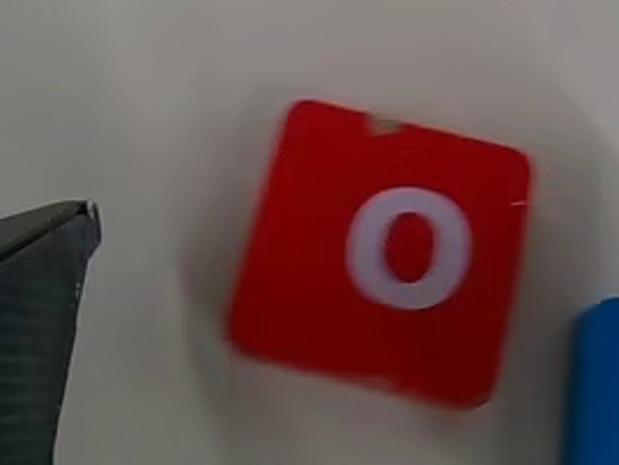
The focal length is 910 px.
**Question:** What depth would a depth sensor at the camera report for the spot at x=488, y=288, in mm?
**Answer:** Approximately 113 mm.

**Question:** From the camera, how far is the spot at x=385, y=183, in mm?
**Answer:** Approximately 115 mm.

**Question:** What distance separates the spot at x=270, y=206 from the camera, in mm?
**Answer:** Approximately 115 mm.

**Question:** Distance between the spot at x=555, y=194 and the spot at x=318, y=164 please
I need it in mm.
**Answer:** Approximately 34 mm.

**Question:** distance from the spot at x=394, y=173 to the spot at x=488, y=288, in mm?
**Answer:** Approximately 19 mm.

**Question:** Tell me the distance from the viewpoint to the spot at x=219, y=256. I need it in mm.
**Answer:** Approximately 123 mm.

**Question:** How far apart are the spot at x=270, y=206 and the spot at x=219, y=256 in real space, point to point, in mm?
**Answer:** Approximately 12 mm.

